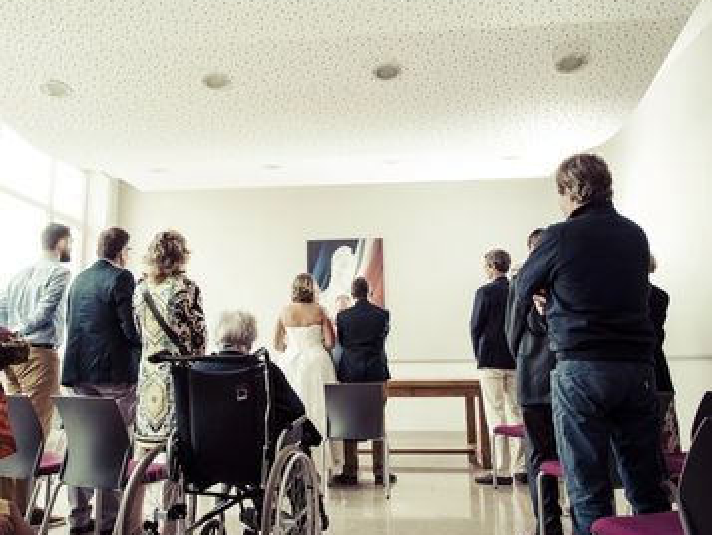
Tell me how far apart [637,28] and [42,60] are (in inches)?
150

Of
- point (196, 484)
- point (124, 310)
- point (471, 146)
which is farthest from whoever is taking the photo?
point (471, 146)

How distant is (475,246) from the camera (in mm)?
8013

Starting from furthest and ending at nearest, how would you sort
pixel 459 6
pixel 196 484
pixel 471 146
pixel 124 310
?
1. pixel 471 146
2. pixel 459 6
3. pixel 124 310
4. pixel 196 484

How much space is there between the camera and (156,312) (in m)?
2.97

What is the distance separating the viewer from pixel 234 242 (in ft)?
27.0

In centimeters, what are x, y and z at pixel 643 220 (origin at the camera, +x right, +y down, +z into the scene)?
(254, -43, 612)

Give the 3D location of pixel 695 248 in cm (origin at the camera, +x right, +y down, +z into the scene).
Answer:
(242, -15, 496)

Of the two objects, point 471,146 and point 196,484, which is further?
point 471,146

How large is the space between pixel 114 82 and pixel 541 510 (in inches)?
152

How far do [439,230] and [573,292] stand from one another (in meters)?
5.99

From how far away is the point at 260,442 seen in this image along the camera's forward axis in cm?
253

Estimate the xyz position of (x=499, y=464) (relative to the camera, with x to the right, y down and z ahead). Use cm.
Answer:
(98, 135, 481)

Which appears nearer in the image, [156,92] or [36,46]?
[36,46]

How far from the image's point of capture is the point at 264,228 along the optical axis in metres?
8.22

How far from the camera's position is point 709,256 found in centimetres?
473

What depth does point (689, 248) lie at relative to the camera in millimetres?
5076

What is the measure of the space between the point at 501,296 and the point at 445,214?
3.61 meters

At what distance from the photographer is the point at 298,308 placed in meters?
4.99

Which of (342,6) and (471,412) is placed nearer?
(342,6)

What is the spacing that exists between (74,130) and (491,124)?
143 inches

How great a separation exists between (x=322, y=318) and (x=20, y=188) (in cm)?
346

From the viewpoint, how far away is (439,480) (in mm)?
5013
